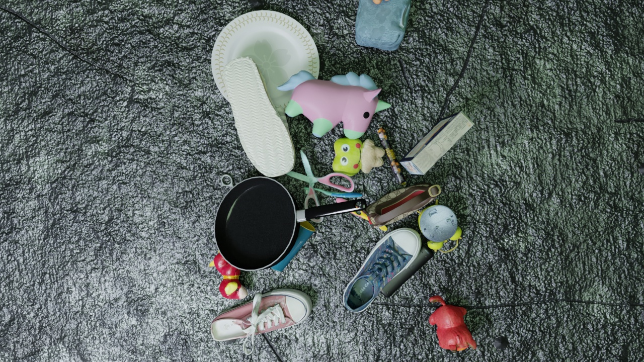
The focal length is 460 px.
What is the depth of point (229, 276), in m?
1.016
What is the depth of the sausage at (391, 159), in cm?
105.1
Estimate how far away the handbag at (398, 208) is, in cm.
99.0
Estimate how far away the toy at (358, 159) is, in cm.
104.2
